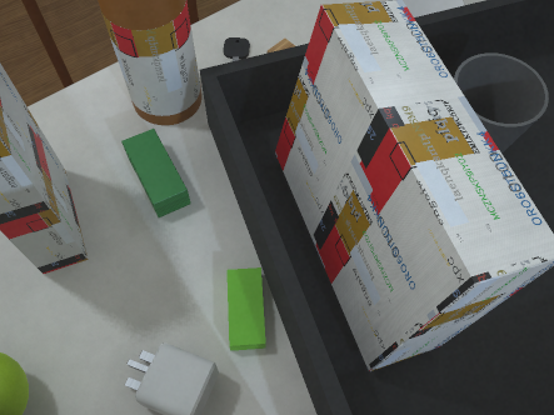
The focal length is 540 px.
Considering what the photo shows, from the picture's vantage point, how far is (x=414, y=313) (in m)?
0.335

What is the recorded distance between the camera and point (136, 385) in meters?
0.410

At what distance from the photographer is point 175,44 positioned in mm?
460

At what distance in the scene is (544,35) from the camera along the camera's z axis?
591 millimetres

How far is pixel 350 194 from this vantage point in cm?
38.4

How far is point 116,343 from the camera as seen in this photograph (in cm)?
43.5

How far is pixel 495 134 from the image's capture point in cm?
45.4

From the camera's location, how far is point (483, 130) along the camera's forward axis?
33.9cm
